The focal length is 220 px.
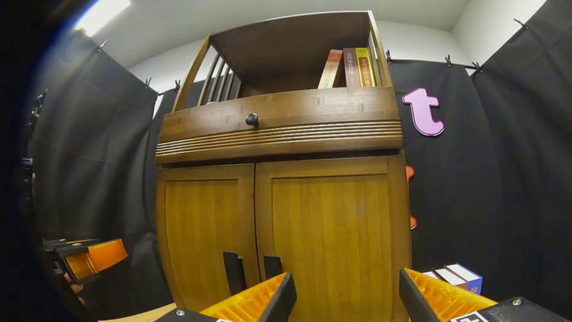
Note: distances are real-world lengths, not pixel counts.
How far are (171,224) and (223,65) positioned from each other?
737 mm

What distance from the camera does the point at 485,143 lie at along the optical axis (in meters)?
0.688

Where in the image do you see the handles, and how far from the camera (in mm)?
(233,271), 358 mm

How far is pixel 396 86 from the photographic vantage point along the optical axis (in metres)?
0.912

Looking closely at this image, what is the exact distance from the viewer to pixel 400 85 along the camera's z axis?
2.978ft

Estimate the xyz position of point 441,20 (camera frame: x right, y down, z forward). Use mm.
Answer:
(1409, -1686, 1329)

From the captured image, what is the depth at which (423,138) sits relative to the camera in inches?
31.72

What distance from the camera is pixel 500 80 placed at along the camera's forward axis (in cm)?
62.8

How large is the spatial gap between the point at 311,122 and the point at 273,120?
79mm

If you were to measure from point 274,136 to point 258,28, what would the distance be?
0.581 m

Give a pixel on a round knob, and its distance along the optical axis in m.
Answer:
[252,120], 0.429 m

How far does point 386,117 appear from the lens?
14.87 inches

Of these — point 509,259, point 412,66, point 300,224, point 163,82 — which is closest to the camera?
point 300,224

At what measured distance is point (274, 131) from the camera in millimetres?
432

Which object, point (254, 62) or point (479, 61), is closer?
point (254, 62)

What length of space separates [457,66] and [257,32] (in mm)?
1073

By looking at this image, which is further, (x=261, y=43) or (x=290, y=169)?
(x=261, y=43)

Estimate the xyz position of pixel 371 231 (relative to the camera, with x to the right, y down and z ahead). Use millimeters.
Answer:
(144, 139, 339)

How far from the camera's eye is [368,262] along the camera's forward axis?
1.066 ft

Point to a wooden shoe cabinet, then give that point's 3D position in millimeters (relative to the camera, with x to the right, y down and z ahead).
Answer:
(281, 125), at (-11, -80, 432)
